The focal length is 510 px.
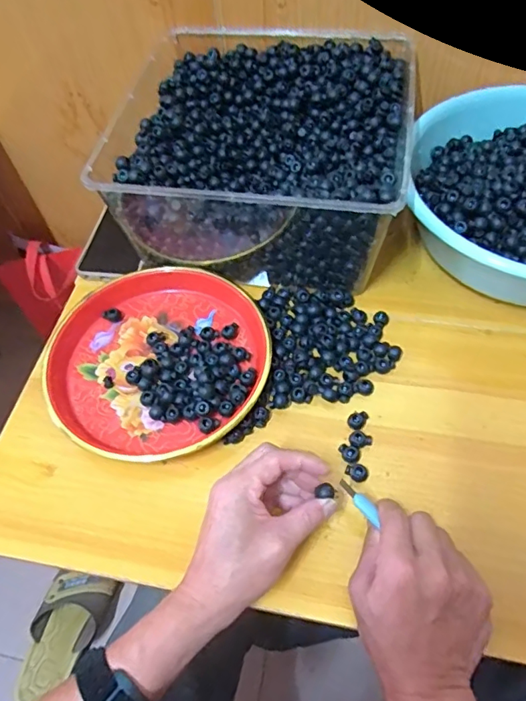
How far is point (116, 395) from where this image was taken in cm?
50.3

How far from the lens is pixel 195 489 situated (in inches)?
17.92

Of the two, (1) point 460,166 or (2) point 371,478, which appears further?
(1) point 460,166

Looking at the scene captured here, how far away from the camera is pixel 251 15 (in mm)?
554

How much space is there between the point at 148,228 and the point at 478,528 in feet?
1.31

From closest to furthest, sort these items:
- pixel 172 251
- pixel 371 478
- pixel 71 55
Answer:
pixel 371 478
pixel 172 251
pixel 71 55

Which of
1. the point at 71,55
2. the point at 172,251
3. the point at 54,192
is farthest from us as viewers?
the point at 54,192

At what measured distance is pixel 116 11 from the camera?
0.57 metres

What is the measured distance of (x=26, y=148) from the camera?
773 mm

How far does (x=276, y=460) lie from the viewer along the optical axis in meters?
0.38

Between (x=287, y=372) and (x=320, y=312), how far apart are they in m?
0.07

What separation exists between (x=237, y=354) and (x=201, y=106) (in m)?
0.29

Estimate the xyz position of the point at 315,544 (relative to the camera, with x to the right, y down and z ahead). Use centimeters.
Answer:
(4.3, 16.0, 42.3)

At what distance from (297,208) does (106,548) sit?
0.33 meters

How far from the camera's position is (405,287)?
544 mm

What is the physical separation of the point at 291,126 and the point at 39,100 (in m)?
0.38

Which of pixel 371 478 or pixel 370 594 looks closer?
pixel 370 594

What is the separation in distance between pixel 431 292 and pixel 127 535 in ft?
1.25

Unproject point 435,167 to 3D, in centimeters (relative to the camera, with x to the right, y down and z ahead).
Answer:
(18.4, -19.5, 54.7)

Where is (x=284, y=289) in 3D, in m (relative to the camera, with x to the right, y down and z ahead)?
(0.022, -0.064, 0.545)

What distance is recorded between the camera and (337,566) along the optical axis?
41.5 centimetres

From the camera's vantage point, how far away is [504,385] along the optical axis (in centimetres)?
48.4

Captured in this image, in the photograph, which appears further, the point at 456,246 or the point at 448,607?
the point at 456,246
